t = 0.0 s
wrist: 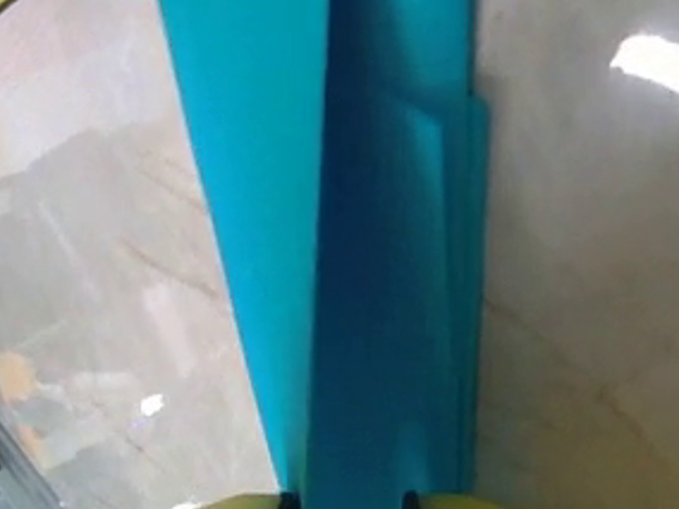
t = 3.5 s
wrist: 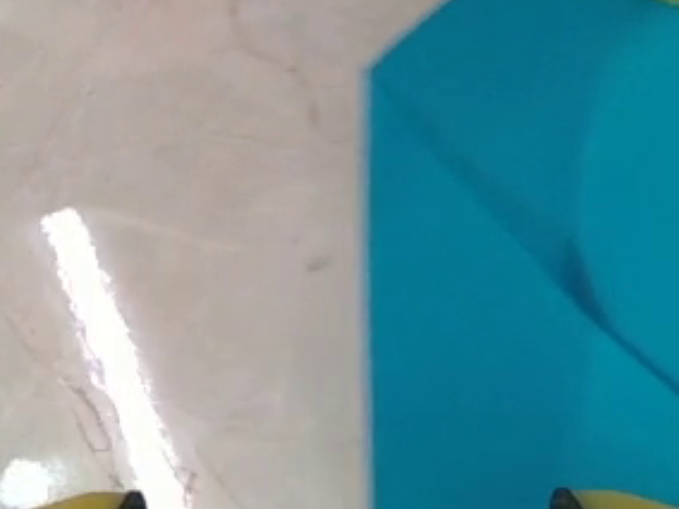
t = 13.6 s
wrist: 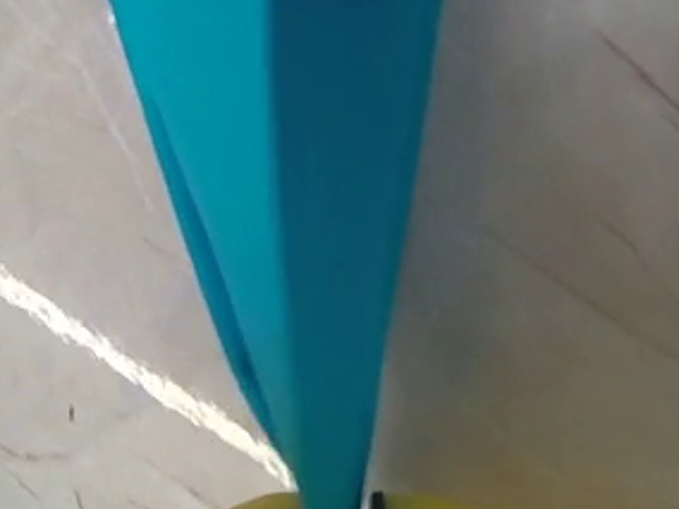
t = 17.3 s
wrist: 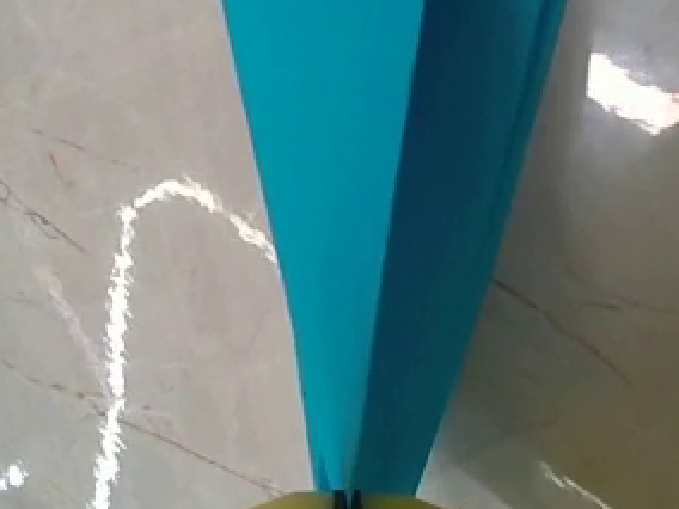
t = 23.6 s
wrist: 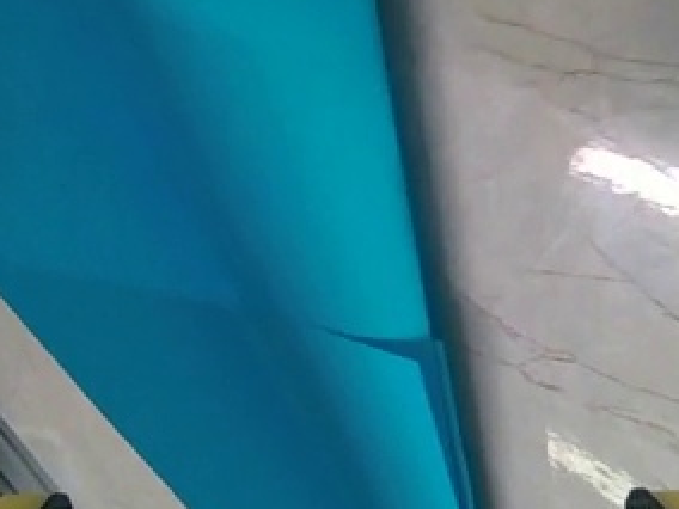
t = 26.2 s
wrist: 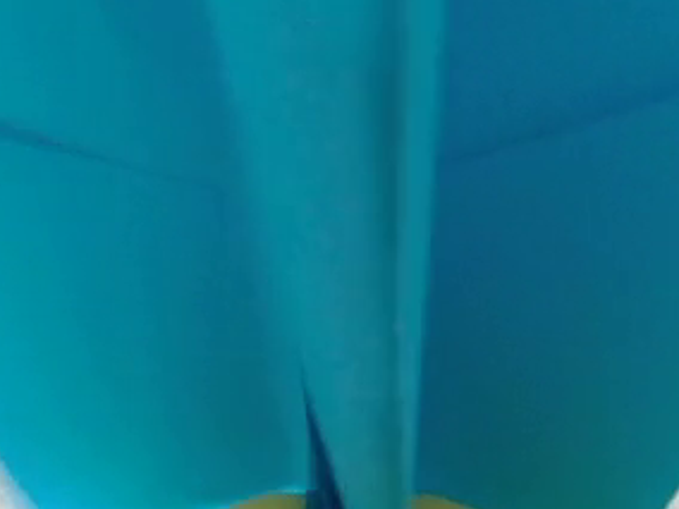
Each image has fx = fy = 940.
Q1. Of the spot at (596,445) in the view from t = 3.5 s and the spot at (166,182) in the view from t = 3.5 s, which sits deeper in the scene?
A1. spot at (166,182) in the view from t = 3.5 s

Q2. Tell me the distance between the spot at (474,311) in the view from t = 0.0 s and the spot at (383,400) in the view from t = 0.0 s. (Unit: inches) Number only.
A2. 0.6

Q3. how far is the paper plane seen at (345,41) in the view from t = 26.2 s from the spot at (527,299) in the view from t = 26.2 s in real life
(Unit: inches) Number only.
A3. 1.3

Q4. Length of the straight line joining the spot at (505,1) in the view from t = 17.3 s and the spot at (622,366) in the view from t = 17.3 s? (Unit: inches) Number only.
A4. 1.3

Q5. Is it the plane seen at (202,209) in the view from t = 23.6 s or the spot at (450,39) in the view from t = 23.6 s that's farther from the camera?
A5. plane seen at (202,209) in the view from t = 23.6 s

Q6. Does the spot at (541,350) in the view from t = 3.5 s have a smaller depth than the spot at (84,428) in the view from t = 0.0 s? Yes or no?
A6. yes

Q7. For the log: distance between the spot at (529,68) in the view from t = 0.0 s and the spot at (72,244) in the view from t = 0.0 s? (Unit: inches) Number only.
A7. 4.8

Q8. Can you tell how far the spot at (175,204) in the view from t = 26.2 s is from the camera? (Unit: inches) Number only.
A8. 3.7

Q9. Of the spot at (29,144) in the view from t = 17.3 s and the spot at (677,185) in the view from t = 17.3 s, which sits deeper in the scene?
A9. spot at (29,144) in the view from t = 17.3 s

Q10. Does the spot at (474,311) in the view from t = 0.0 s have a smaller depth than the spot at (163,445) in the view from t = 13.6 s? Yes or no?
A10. yes

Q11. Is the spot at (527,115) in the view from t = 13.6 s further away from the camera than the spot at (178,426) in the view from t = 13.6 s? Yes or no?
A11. no

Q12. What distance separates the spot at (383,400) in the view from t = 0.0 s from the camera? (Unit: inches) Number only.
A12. 3.6

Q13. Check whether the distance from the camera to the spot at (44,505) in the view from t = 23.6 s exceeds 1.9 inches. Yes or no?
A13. yes

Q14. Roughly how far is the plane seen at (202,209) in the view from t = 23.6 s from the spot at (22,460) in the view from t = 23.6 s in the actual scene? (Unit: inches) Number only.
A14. 9.4

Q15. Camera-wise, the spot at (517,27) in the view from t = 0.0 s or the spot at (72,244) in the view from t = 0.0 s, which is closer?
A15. spot at (517,27) in the view from t = 0.0 s

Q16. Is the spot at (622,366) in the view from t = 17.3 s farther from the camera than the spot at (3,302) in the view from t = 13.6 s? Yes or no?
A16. no

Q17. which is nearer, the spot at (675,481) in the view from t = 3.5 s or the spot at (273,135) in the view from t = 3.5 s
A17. spot at (675,481) in the view from t = 3.5 s

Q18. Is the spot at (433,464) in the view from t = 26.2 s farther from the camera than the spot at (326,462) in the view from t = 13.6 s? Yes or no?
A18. yes

